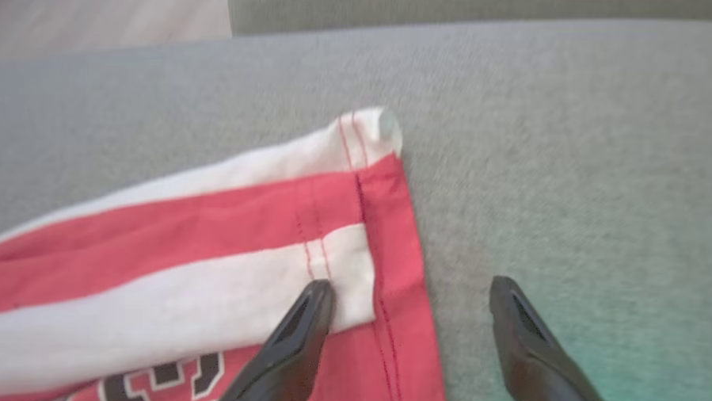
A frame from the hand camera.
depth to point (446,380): 9.5 cm
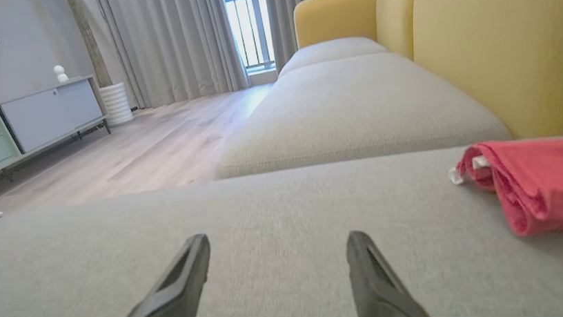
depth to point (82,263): 31.9 cm
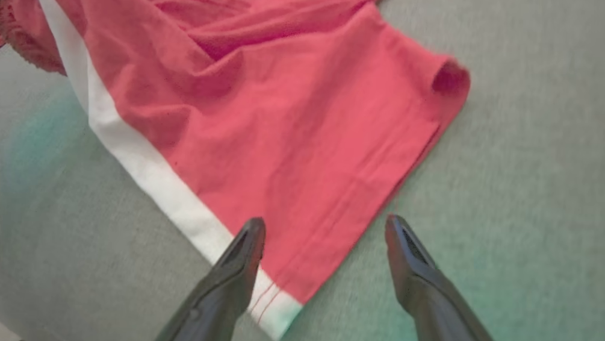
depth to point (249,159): 16.8 cm
